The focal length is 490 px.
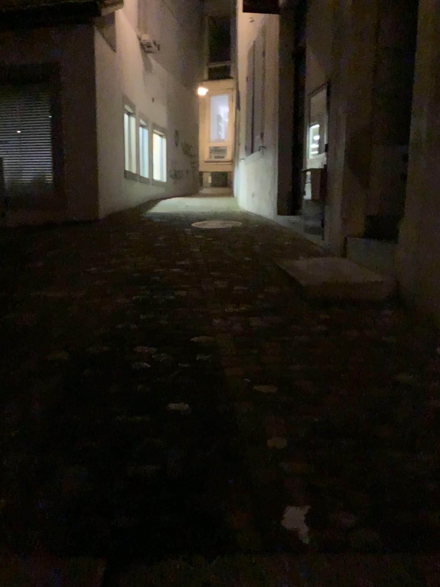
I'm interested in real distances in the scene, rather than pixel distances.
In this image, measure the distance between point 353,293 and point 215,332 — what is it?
3.41ft

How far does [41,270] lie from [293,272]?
201 cm

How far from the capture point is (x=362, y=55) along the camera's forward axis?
4.24 metres

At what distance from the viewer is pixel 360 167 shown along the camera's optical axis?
4.39m

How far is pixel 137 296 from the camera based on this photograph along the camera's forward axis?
336 centimetres

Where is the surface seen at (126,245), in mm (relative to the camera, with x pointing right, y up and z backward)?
(-937, 420, -4930)

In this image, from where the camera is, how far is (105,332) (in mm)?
2740

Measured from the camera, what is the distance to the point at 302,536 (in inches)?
56.1

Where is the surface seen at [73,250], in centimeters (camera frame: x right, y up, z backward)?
(-139, 35, -468)

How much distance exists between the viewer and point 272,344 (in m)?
2.67

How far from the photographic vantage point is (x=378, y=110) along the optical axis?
427 centimetres

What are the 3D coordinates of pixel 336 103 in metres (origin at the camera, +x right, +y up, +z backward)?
(1.08, 1.68, -4.48)

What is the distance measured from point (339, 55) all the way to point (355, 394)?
3.39m

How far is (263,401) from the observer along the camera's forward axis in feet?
7.03

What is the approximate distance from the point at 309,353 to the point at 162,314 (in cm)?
97

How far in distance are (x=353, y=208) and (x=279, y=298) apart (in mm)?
1608

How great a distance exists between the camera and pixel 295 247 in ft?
16.2

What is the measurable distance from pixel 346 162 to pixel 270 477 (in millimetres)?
3454
